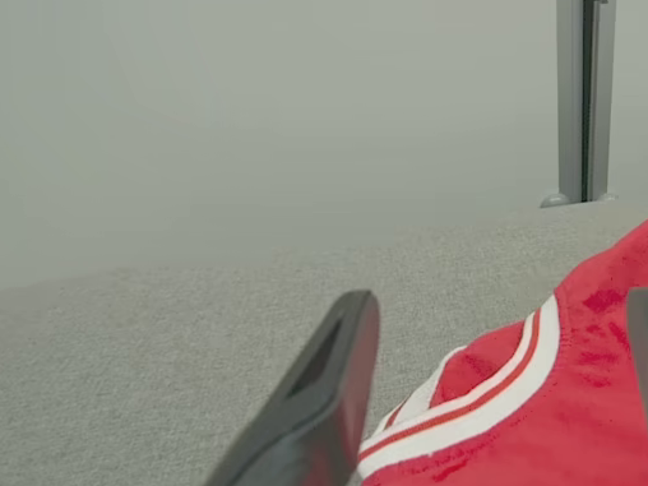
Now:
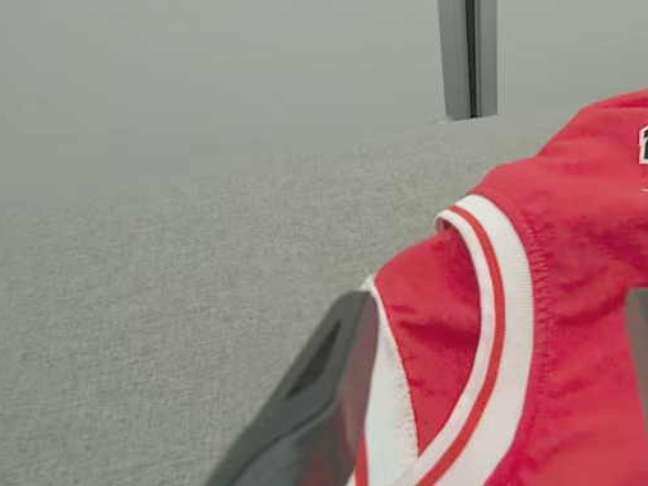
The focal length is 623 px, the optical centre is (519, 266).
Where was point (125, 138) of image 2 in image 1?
[281, 202]
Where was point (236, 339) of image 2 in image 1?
[407, 387]
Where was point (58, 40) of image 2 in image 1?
[236, 119]
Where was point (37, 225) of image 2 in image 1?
[237, 281]
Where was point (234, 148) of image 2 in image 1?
[370, 214]
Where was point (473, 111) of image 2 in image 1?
[584, 188]
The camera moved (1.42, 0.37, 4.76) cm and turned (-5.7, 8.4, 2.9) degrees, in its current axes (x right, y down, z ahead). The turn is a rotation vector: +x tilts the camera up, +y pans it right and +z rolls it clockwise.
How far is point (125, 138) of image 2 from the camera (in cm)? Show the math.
In image 1: (281, 202)
Lens distortion: too large to triangulate
Depth ≈ 63.7 cm
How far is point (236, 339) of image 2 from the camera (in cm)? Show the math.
In image 1: (407, 387)
Lens distortion: small
Without the rotation = (407, 387) rotated by (5.7, -8.4, -2.9) degrees = (317, 335)
Disparity in x = 317 − 236 = 81 px
Pixels from centre = 317 − 519 = -202 px
Depth = (focal length × move right − pixels from centre × move ahead) / disparity = (623 × 1.42 − (-202) × 4.76) / 81 = (884.66 − (-961.52)) / 81 = 1846.18 / 81 = 22.8 cm
